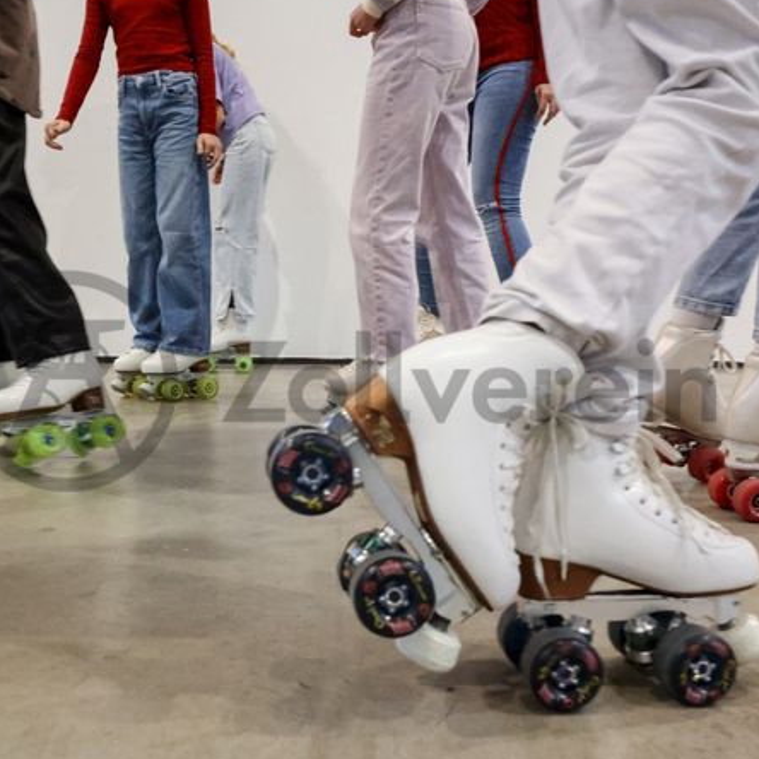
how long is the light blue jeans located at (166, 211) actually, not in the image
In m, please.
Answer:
0.87 m
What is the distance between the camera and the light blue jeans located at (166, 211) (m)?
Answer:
4.17 m
